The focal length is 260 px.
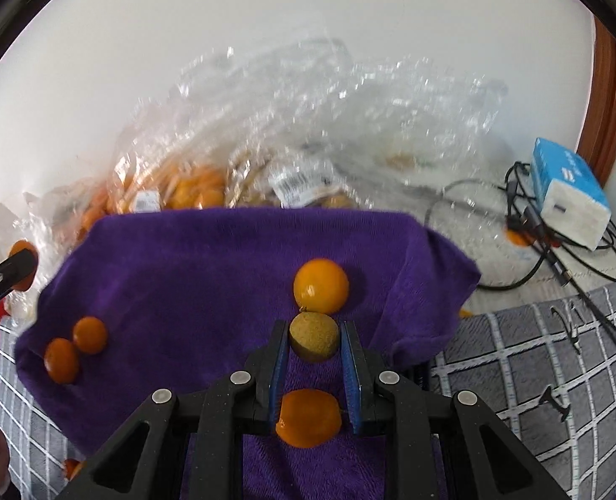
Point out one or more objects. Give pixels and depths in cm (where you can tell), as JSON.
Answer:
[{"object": "grey checked cloth", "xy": [540, 355]}, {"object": "small brownish-green fruit", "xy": [313, 336], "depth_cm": 10.5}]

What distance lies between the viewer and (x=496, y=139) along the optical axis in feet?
0.862

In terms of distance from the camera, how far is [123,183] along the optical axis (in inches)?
10.27

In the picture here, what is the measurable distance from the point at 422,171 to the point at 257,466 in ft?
0.877

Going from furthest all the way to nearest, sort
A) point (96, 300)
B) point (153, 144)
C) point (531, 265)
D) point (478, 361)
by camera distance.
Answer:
point (153, 144)
point (96, 300)
point (531, 265)
point (478, 361)

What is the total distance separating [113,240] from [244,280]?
17.0 cm

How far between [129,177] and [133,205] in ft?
0.148

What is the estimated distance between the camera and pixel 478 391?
0.110 meters

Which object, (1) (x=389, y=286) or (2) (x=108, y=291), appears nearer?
(1) (x=389, y=286)

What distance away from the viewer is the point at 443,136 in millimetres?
207

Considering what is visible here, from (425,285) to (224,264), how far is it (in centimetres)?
14.7

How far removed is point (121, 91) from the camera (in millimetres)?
240

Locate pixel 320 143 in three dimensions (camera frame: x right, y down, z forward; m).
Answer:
(0.011, -0.094, 0.215)

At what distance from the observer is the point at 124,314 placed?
0.578ft

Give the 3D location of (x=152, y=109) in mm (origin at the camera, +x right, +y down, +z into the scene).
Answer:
(-166, -153, 211)

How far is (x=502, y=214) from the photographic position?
20.0 cm

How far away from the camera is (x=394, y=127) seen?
0.213 m

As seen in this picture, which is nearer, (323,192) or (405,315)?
(405,315)
